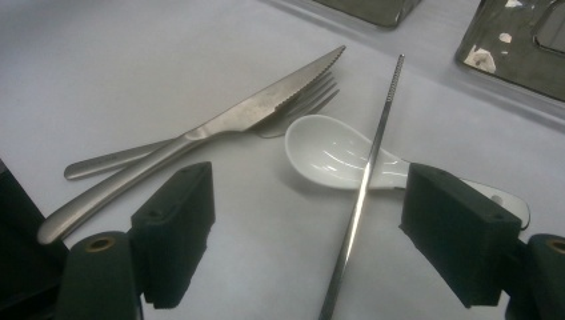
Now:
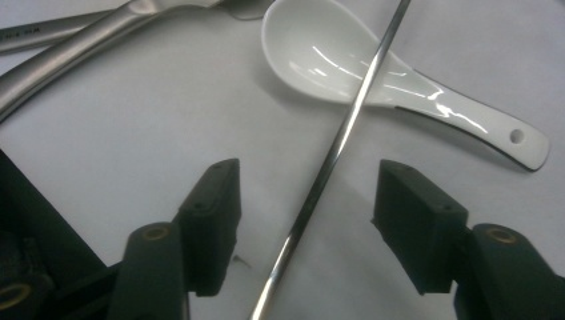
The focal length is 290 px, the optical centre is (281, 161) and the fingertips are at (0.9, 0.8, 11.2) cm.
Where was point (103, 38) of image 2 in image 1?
[164, 158]
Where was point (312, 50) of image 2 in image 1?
[323, 152]
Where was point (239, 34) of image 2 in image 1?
[265, 147]
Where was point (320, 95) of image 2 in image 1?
[333, 184]
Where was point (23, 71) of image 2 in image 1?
[101, 187]
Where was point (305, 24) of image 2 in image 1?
[316, 136]
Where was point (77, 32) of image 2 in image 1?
[145, 156]
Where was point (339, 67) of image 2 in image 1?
[344, 163]
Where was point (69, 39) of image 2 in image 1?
[138, 162]
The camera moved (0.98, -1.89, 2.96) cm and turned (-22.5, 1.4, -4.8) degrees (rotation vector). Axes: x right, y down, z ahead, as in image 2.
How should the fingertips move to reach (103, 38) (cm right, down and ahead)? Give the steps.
Same point in image 1: (164, 158)
Lens distortion: small
Without the rotation = (164, 158) rotated by (22.5, -1.4, 4.8) degrees = (150, 25)
Shift in x = 150 - 103 = 47 px
Pixels from centre = 150 - 281 = -131 px
Depth = (focal length × move right - pixels from centre × move ahead) / shift = (290 × 0.98 - (-131) × 2.96) / 47 = (284.2 - (-387.76)) / 47 = 671.96 / 47 = 14.3 cm
Right of the camera = (x - centre x) × depth / focal length = (103 - 281) × 14.3 / 290 = -8.8 cm
Down from the camera = (y - centre y) × depth / focal length = (38 - 161) × 14.3 / 290 = -6.1 cm
From the fingertips = (right, down, depth) - fingertips = (-8.8, -6.1, 14.3) - (0.9, 0.8, 11.2) = (-9.7, -6.9, 3.1) cm
If I closed now, would that point be between the fingertips? no
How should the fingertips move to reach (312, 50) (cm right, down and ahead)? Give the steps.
Same point in image 1: (323, 152)
Lens distortion: small, but there's too little parallax to triangulate reliably
Depth ≈ 12.6 cm
Right of the camera = (x - centre x) × depth / focal length = (312 - 281) × 12.6 / 290 = 1.3 cm
Down from the camera = (y - centre y) × depth / focal length = (50 - 161) × 12.6 / 290 = -4.8 cm
From the fingertips = (right, down, depth) - fingertips = (1.3, -4.8, 12.6) - (0.9, 0.8, 11.2) = (0.4, -5.6, 1.4) cm
If I closed now, would that point be between the fingertips? no
